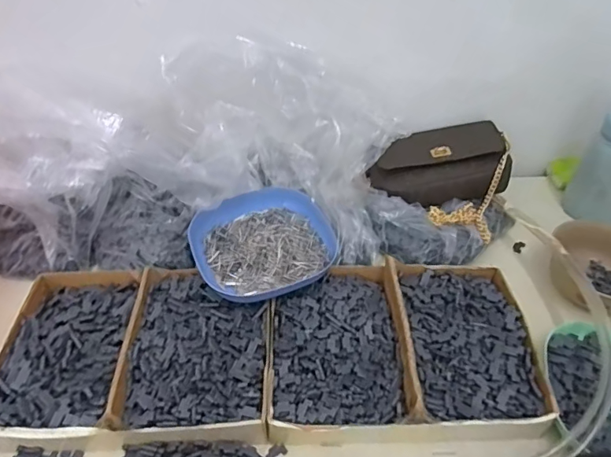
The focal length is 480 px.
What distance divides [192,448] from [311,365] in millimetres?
120

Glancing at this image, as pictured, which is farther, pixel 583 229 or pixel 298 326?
pixel 583 229

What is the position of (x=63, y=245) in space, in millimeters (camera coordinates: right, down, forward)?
(-272, 18, 544)

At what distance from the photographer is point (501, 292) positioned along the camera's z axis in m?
0.500

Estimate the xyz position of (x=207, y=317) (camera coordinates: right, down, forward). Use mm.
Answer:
(-93, 85, 463)

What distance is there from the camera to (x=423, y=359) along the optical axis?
43.7 cm

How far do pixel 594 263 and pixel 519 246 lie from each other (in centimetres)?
8.3

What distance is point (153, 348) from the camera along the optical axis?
1.423 ft

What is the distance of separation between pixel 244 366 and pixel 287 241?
137 mm

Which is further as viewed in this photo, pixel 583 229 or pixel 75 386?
pixel 583 229

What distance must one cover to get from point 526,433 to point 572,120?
0.423m

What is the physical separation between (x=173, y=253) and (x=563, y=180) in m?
0.519

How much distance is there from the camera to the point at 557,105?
0.632 meters

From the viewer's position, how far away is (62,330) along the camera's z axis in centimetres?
46.8

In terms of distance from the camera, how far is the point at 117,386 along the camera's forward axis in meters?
0.399

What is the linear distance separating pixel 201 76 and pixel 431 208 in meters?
0.317

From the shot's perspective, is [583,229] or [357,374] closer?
[357,374]

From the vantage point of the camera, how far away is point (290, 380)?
0.421 meters

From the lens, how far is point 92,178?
0.497 m

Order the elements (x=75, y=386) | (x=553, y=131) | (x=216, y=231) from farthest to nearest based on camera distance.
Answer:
(x=553, y=131)
(x=216, y=231)
(x=75, y=386)

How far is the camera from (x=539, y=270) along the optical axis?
577mm

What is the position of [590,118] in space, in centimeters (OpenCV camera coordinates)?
(38.1, -14.7, 63.3)

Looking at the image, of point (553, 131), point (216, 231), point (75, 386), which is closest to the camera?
point (75, 386)
